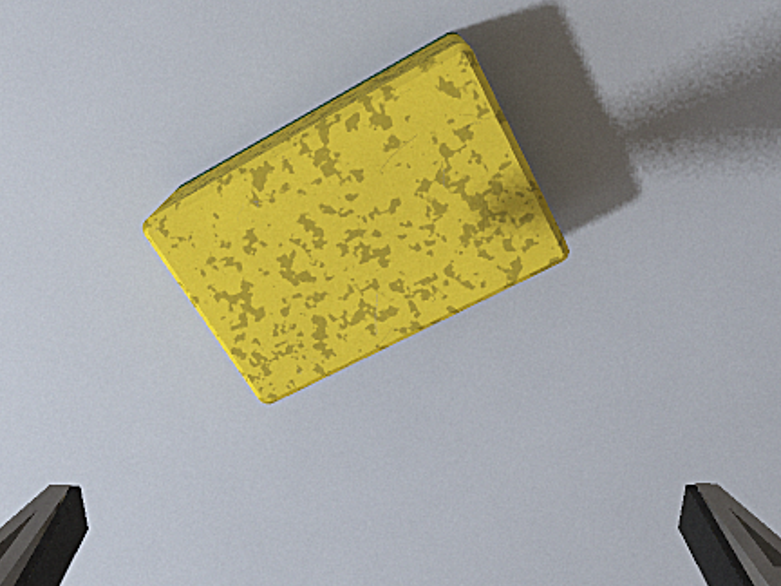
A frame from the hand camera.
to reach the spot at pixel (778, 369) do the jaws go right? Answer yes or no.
Yes.
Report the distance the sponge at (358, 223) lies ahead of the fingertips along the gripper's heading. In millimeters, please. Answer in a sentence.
Only counting the approach direction, the sponge at (358, 223) is forward of the fingertip plane by 99 mm.
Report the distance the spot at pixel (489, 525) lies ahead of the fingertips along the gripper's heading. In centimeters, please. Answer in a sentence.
Counting only the direction the gripper points, the spot at pixel (489, 525) is ahead of the jaw tips by 13.5 cm.
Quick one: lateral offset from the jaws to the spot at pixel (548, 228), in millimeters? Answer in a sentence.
Seen from the wrist camera, the spot at pixel (548, 228) is offset from the fingertips by 43 mm right.
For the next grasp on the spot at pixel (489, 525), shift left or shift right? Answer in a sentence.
The spot at pixel (489, 525) is positioned to the gripper's right.
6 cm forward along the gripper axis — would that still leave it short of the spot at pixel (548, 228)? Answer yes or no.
Yes.
